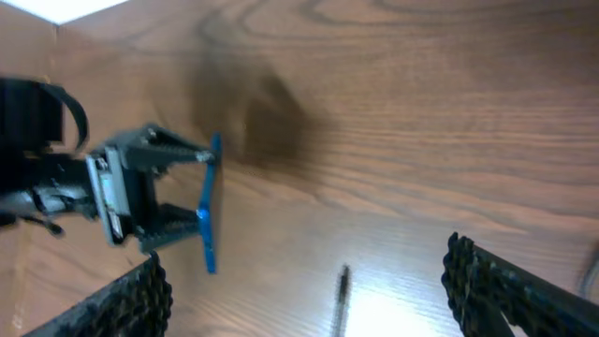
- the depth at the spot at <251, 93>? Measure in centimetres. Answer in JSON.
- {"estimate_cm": 42.5}
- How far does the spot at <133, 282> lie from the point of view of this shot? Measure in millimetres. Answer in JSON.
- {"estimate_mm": 79}
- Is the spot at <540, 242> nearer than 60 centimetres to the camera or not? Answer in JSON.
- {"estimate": true}
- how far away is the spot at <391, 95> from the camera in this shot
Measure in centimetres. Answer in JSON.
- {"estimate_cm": 33.0}
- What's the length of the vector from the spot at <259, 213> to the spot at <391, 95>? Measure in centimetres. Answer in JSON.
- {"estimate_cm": 21.9}
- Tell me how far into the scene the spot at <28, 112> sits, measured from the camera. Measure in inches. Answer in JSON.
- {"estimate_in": 10.3}
